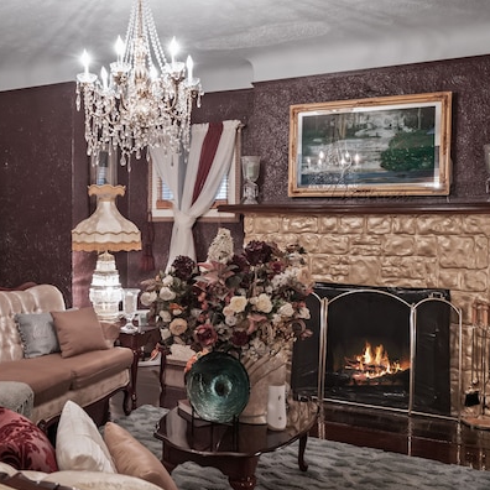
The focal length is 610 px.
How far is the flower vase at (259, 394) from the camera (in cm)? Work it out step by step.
Edge pixels: (267, 357), (261, 424)
Actual size ≈ 32.2 cm
Size in pixels = √((267 − 261)² + (424 − 357)²) = 67 px
Depth = focal length × actual size / size in pixels = 610 × 32.2 / 67 = 293.2 cm
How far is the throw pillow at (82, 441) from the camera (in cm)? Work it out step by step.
Edge pixels: (71, 400), (71, 470)
Actual size ≈ 17.8 cm
Size in pixels = 470 − 400 = 70 px
Depth = focal length × actual size / size in pixels = 610 × 17.8 / 70 = 155.1 cm
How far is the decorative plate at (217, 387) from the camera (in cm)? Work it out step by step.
Edge pixels: (217, 351), (217, 423)
Actual size ≈ 32.4 cm
Size in pixels = 423 − 351 = 72 px
Depth = focal length × actual size / size in pixels = 610 × 32.4 / 72 = 274.5 cm
